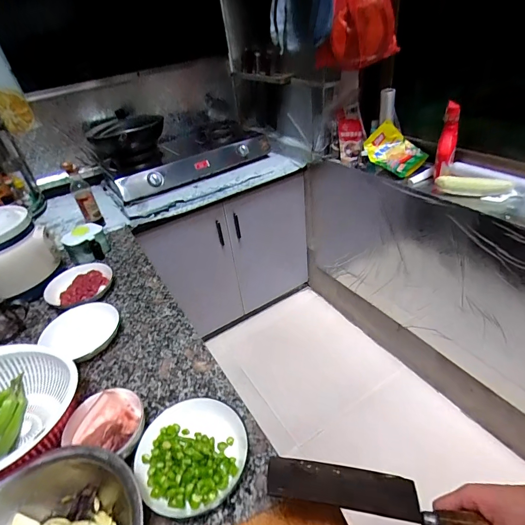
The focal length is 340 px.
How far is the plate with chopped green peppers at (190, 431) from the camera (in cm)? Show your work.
Opposite edges: (191, 398), (190, 517)
Physical size ≈ 18.7 cm
Size in the image = √((191 − 190)² + (517 − 398)²) = 119 px
Distance from the camera = focal length × physical size ÷ size in the image = 340 × 18.7 ÷ 119 = 53.4 cm
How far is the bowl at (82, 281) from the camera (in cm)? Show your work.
Opposite edges: (43, 296), (112, 275)
Physical size ≈ 19.5 cm
Size in the image = √((112 − 43)² + (296 − 275)²) = 72 px
Distance from the camera = focal length × physical size ÷ size in the image = 340 × 19.5 ÷ 72 = 92.1 cm
